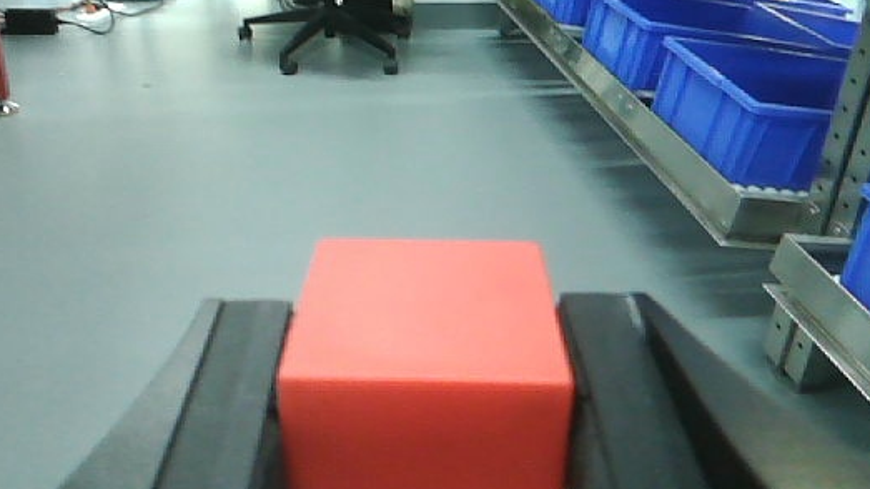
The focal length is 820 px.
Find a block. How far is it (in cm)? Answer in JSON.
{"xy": [426, 406], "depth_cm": 8.9}
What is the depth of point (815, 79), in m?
1.774
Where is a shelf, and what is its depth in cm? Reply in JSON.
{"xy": [679, 180], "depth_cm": 157.5}
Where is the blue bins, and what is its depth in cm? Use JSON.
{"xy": [741, 97], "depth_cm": 144.1}
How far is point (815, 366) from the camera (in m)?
1.482
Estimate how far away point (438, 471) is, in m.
0.091
